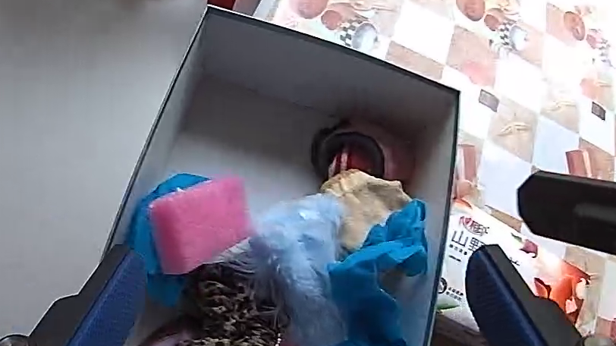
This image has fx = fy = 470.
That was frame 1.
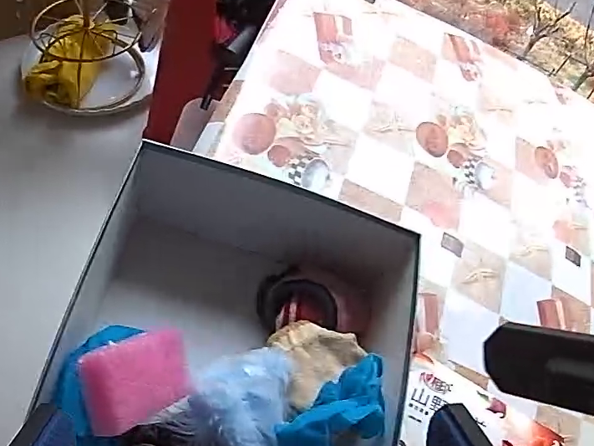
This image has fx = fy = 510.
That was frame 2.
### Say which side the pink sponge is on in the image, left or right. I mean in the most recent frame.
left

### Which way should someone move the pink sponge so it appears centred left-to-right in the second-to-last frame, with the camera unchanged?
right

